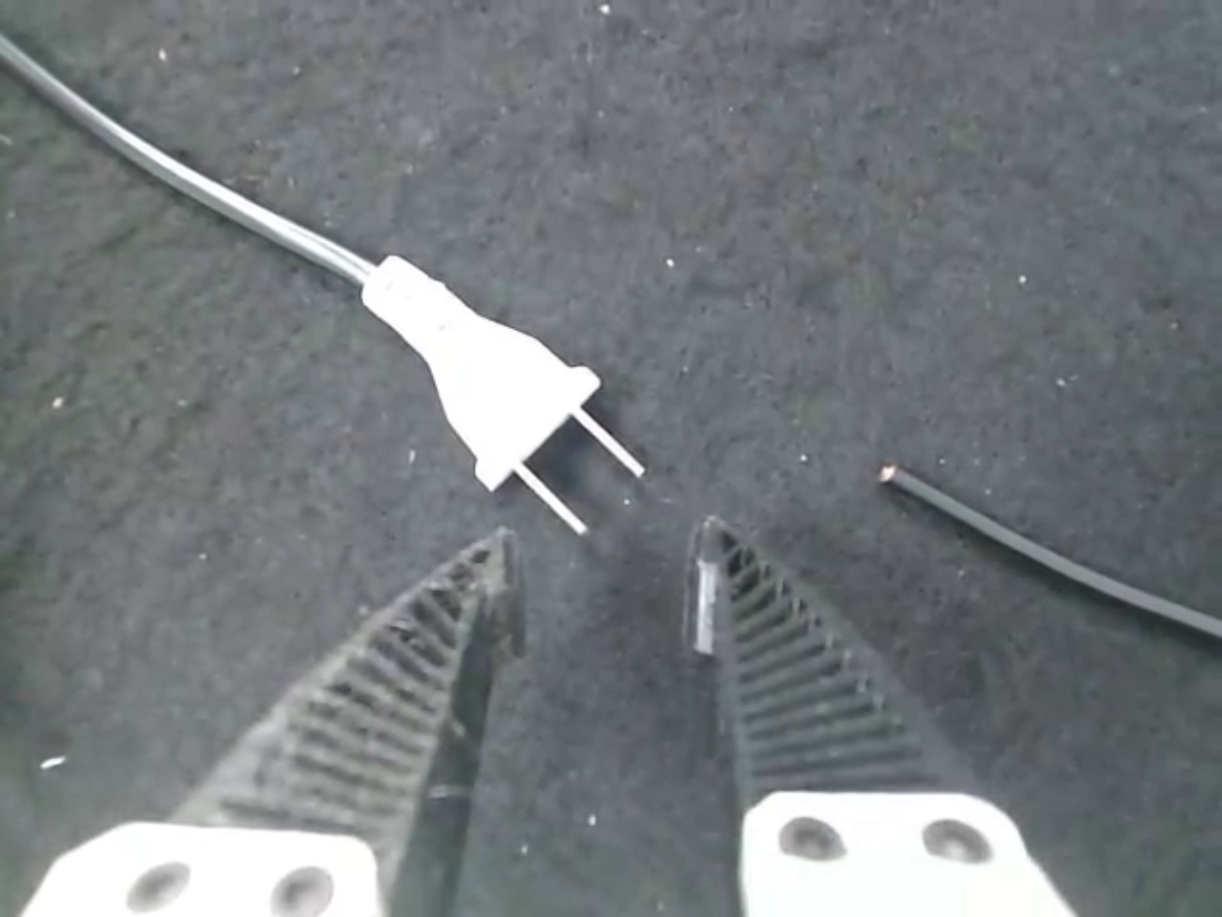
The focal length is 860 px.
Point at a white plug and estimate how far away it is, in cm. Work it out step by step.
Location: (506, 390)
Edges: (465, 442), (527, 337)
Apparent size = sqrt((527 - 465)^2 + (442 - 337)^2) = 122 px
Real size ≈ 2.0 cm
Distance from the camera = focal length * real size / apparent size = 860 * 2.0 / 122 = 14.1 cm
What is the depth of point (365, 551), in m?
0.144
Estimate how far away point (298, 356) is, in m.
0.146
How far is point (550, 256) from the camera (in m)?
0.147
